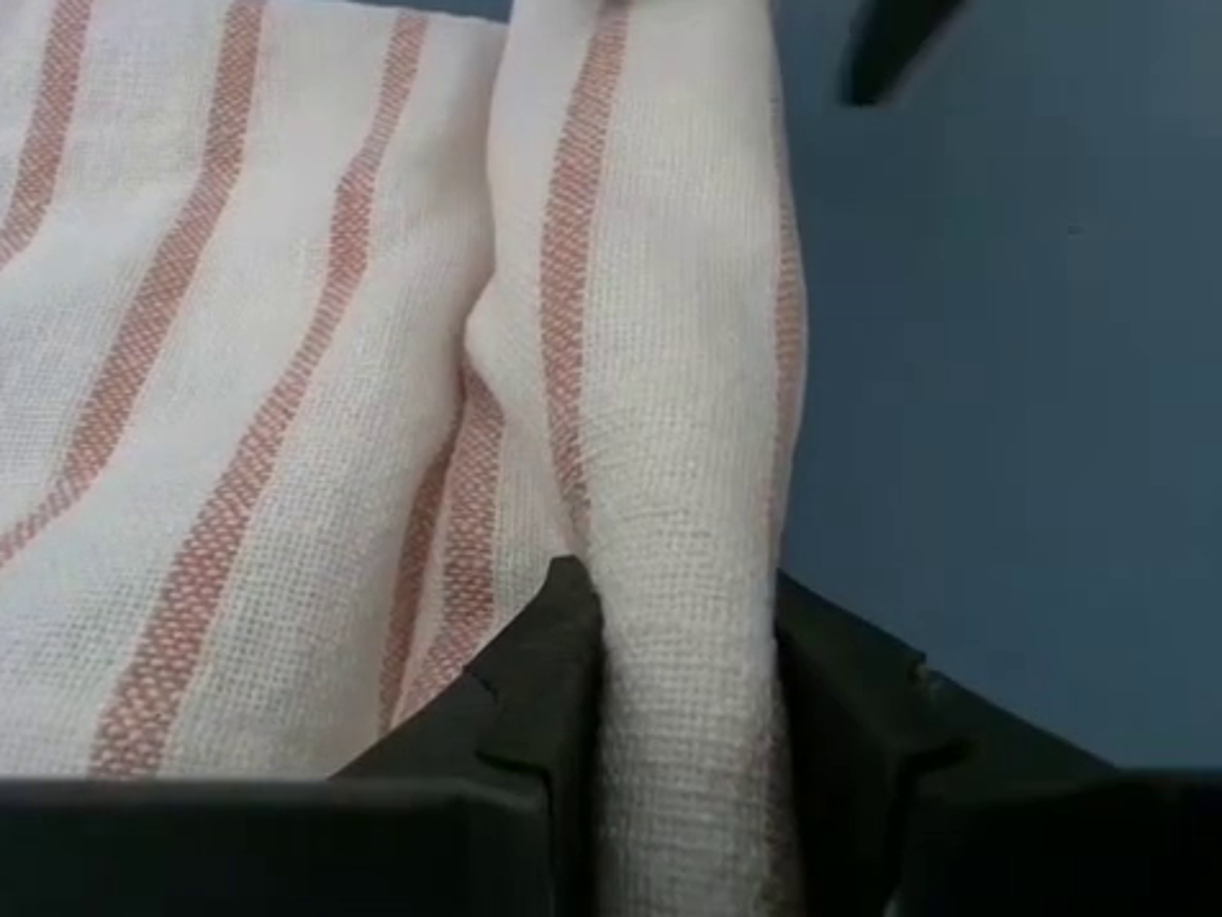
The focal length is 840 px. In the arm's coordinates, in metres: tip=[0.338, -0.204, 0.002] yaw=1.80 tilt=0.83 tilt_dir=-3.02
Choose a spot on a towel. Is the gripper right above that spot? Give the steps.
Towel: at (281, 291)
Spot straight below the gripper: (659, 610)
Offset right in the picture ~ -0.063 m
Offset up in the picture ~ 0.061 m
Picture right, in the arm's axes = (cos(yaw), sin(yaw)) = (cos(1.80), sin(1.80)) = (-0.227, 0.974)
Picture up, in the arm's axes = (-sin(yaw), cos(yaw)) = (-0.974, -0.227)
Move = offset right * picture right + offset up * picture up = -0.063 * (-0.227, 0.974) + 0.061 * (-0.974, -0.227) = (-0.045, -0.075) m
Goal = tip + move = (0.338, -0.204) + (-0.045, -0.075) = (0.293, -0.279) m
Length of the move = sqrt((-0.045)**2 + (-0.075)**2) = 0.087 m
Lined up (within 0.02 m)? 0.087 >= 0.02, so no
